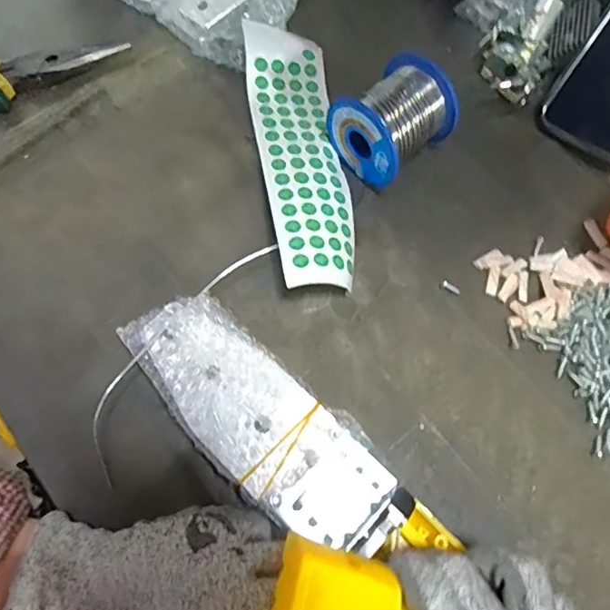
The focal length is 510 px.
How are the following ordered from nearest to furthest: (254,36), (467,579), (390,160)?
1. (467,579)
2. (390,160)
3. (254,36)

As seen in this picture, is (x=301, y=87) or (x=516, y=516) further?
(x=301, y=87)

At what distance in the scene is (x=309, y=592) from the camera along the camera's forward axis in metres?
0.20

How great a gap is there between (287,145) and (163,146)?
3.59 inches

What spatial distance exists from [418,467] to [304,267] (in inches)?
5.43

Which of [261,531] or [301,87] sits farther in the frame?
[301,87]

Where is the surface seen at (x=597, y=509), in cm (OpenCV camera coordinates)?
(17.1, 11.9, 29.5)

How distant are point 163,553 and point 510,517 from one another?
19.5 cm

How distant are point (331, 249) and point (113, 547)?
0.672ft

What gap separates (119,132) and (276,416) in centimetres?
24.4

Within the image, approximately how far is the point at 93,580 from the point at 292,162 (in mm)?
268

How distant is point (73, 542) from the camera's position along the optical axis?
0.25m

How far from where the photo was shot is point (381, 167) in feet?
1.10

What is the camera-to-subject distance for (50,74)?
1.245ft

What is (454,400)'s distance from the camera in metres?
0.32

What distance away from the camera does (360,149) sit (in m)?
0.34

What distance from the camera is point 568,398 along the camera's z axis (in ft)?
1.03

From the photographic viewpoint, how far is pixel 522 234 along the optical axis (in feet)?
1.16

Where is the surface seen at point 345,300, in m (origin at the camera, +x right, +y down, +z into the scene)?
(0.027, -0.003, 0.335)

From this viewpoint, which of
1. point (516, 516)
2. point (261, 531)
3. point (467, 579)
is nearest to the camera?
point (467, 579)

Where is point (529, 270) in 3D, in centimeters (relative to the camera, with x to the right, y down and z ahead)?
(15.0, -2.3, 34.1)

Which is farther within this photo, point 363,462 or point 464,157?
point 464,157

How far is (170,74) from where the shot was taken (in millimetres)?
393
